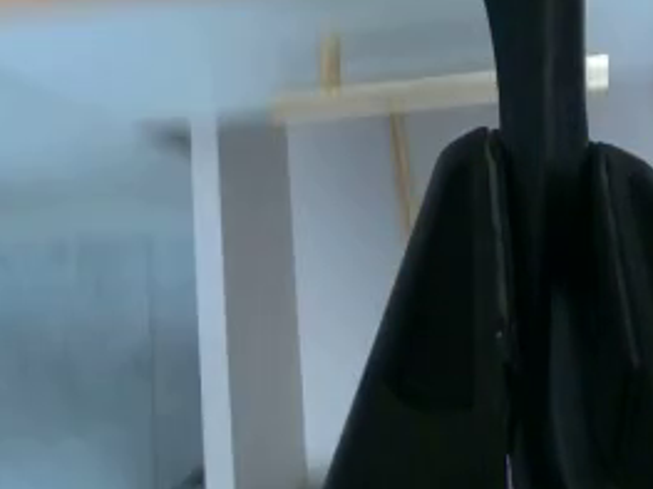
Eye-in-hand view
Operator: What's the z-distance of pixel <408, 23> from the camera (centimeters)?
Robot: 33.2 cm
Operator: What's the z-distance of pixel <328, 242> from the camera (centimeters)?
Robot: 65.4 cm
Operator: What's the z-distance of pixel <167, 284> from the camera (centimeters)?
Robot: 109.0 cm
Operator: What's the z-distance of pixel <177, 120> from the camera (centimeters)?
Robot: 45.9 cm
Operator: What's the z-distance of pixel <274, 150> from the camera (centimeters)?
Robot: 63.8 cm
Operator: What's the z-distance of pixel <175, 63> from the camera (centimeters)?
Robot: 36.6 cm
